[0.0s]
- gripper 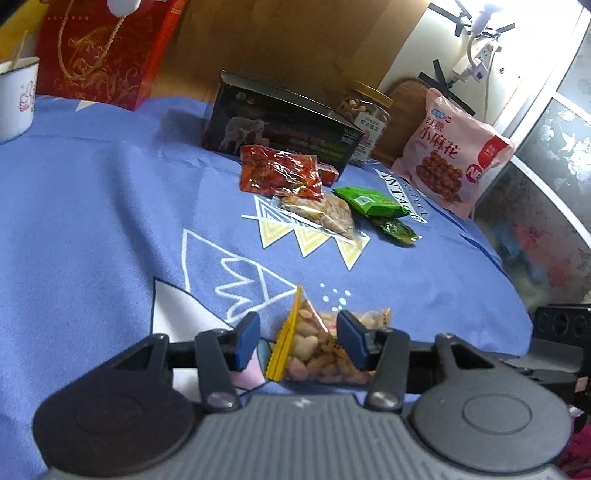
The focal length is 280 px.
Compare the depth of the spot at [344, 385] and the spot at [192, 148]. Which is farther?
The spot at [192, 148].

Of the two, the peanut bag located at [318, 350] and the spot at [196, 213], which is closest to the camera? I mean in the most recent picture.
The peanut bag located at [318, 350].

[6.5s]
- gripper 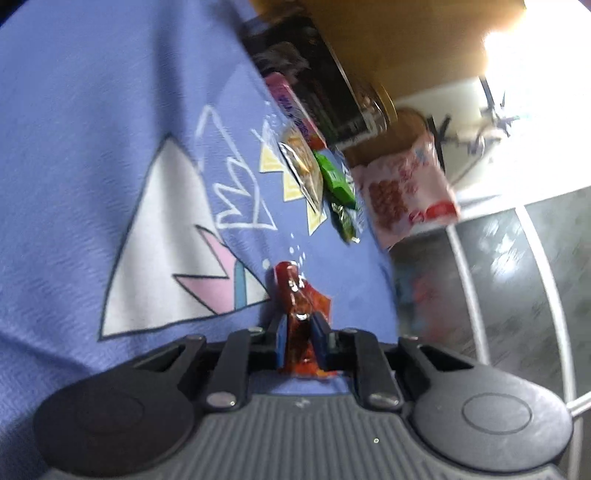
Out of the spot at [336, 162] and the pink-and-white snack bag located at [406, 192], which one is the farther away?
The pink-and-white snack bag located at [406, 192].

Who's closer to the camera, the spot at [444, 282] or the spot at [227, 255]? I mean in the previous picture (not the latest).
The spot at [227, 255].

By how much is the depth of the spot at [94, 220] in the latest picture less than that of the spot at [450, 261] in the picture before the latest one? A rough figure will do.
308 millimetres.

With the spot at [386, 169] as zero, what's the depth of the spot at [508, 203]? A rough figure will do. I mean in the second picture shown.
~121 millimetres.

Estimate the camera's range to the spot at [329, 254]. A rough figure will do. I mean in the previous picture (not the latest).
~257 millimetres.

